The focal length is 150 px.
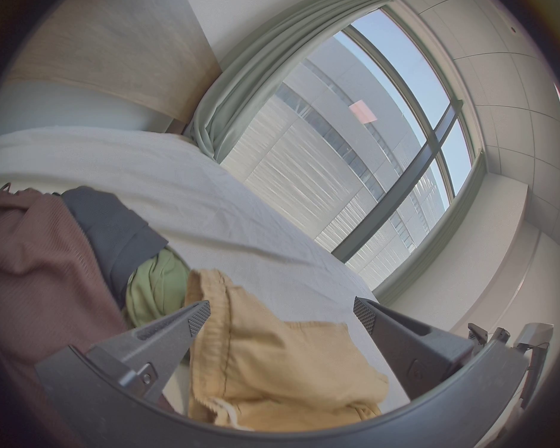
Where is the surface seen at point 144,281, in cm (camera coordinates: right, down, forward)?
(-13.2, 5.6, 11.5)

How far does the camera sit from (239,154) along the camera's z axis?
109.5 cm

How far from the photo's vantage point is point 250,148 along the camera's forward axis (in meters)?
1.091

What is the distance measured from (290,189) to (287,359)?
3.848 ft

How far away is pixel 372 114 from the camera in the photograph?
1.042m

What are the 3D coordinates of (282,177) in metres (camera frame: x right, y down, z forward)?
(0.020, -0.363, 1.176)

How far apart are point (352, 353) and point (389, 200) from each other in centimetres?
138.6

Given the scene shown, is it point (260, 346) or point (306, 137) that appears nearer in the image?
point (260, 346)

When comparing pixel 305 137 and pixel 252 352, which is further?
pixel 305 137

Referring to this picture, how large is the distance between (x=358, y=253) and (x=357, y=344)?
3.912ft

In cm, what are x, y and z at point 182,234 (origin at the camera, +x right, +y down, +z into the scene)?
(-17.6, 1.8, 25.0)

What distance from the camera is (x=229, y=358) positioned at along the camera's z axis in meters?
0.100

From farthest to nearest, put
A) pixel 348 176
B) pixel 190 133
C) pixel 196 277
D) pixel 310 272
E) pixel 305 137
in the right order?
pixel 348 176
pixel 305 137
pixel 190 133
pixel 310 272
pixel 196 277

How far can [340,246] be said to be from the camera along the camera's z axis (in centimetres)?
145.3

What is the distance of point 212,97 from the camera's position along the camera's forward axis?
662 mm

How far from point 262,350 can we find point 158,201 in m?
0.312

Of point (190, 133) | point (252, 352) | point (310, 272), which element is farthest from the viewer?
point (190, 133)

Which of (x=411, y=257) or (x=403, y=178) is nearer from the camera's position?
(x=403, y=178)

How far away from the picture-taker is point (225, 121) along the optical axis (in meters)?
0.785

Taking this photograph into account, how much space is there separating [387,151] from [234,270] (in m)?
1.588

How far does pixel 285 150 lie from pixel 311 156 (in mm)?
205

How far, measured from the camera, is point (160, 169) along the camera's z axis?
0.346 m

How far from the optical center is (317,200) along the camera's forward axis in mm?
1257
